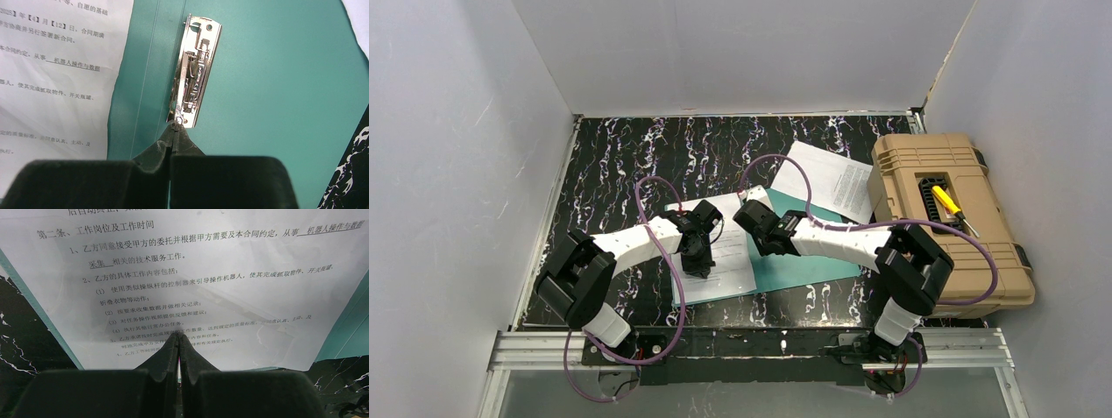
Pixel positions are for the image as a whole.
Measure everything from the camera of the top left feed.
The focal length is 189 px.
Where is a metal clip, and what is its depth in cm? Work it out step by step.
Position in the image: (194, 74)
Edge pixels: (176, 67), (208, 75)
Span in pixels = √((208 − 176)² + (75 − 67)²) = 33 px
Physical span ≈ 2.9 cm
Distance = focal length × physical span / span in pixels = 189 × 2.9 / 33 = 16.6 cm
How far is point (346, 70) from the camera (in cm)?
19.9
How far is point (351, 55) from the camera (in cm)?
19.5
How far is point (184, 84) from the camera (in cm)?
16.3
